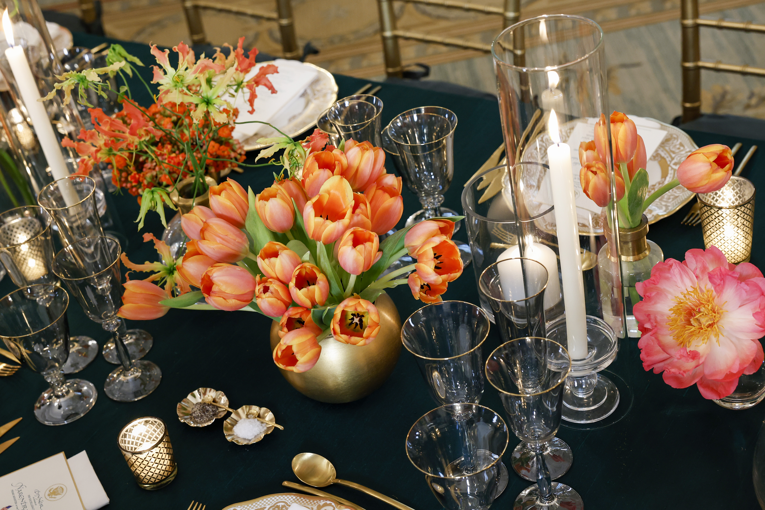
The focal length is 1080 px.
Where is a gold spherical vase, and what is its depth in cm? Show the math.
Position in the image: (350, 362)
Opposite edges: (295, 388), (399, 335)
Apparent size = sqrt((399 - 295)**2 + (388 - 335)**2) = 117 px
Real size ~ 12.3 cm
Depth = focal length * real size / apparent size = 1080 * 12.3 / 117 = 113.5 cm
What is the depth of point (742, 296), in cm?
99.5
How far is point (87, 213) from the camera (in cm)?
129.2
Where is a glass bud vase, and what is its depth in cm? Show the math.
Position in the image: (631, 272)
Opposite edges: (617, 333), (643, 214)
Apparent size = sqrt((643 - 617)**2 + (333 - 214)**2) = 122 px
Real size ~ 13.5 cm
Depth = focal length * real size / apparent size = 1080 * 13.5 / 122 = 119.5 cm
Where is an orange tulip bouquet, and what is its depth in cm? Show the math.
Position in the image: (300, 251)
Opposite edges: (126, 283), (459, 219)
Apparent size = sqrt((459 - 126)**2 + (283 - 219)**2) = 339 px
Real size ~ 33.1 cm
Depth = focal length * real size / apparent size = 1080 * 33.1 / 339 = 105.5 cm
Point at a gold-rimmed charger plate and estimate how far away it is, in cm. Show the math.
Position in the image: (297, 108)
Opposite edges: (242, 144), (337, 83)
Apparent size = sqrt((337 - 242)**2 + (144 - 83)**2) = 113 px
Real size ~ 17.5 cm
Depth = focal length * real size / apparent size = 1080 * 17.5 / 113 = 167.3 cm
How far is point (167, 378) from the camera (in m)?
1.265
